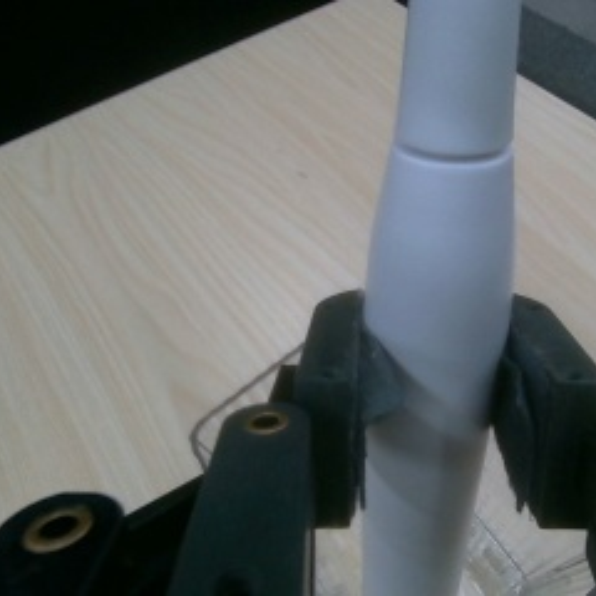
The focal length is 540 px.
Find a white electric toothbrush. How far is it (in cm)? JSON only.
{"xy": [438, 299], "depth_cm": 8.1}
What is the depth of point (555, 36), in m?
1.405
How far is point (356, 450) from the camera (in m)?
0.077
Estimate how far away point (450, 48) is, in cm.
6.8
